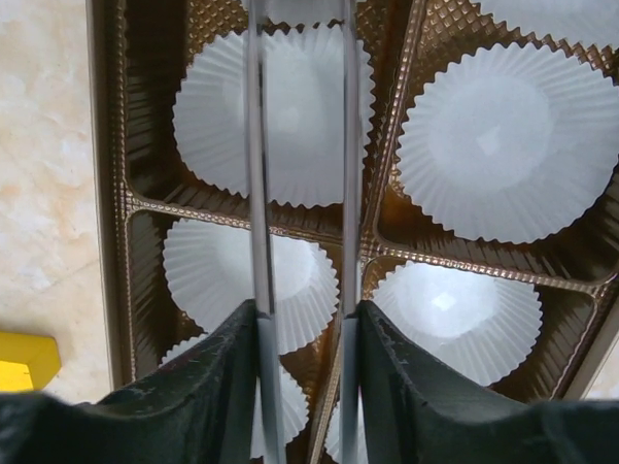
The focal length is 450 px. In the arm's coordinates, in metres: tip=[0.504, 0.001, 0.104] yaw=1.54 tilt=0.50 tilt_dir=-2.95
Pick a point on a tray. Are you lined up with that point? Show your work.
Tray: pixel (150, 30)
Going straight down, the gripper lands at: (326, 249)
Offset right in the picture ≈ -0.065 m
Offset up in the picture ≈ 0.086 m
Picture right, in the arm's axes = (cos(yaw), sin(yaw)) = (cos(1.54), sin(1.54)) = (0.031, 1.000)
Picture up, in the arm's axes = (-sin(yaw), cos(yaw)) = (-1.000, 0.031)
Move = offset right · picture right + offset up · picture up = -0.065 · (0.031, 1.000) + 0.086 · (-1.000, 0.031) = (-0.088, -0.062) m
Goal = tip + move = (0.504, 0.001) + (-0.088, -0.062) = (0.416, -0.061) m
Distance to move = √((-0.088)² + (-0.062)²) = 0.108 m
Lined up (within 0.02 m)? 0.108 ≥ 0.02, so no
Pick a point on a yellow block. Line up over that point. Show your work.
Yellow block: pixel (2, 361)
Going straight down, the gripper lands at: (326, 249)
Offset right in the picture ≈ -0.187 m
Offset up in the picture ≈ -0.085 m
Picture right, in the arm's axes = (cos(yaw), sin(yaw)) = (cos(1.54), sin(1.54)) = (0.031, 1.000)
Picture up, in the arm's axes = (-sin(yaw), cos(yaw)) = (-1.000, 0.031)
Move = offset right · picture right + offset up · picture up = -0.187 · (0.031, 1.000) + (-0.085) · (-1.000, 0.031) = (0.079, -0.190) m
Goal = tip + move = (0.504, 0.001) + (0.079, -0.190) = (0.583, -0.189) m
Distance to move = √(0.079² + (-0.190)²) = 0.206 m
Lined up already (within 0.02 m)? 0.206 ≥ 0.02, so no
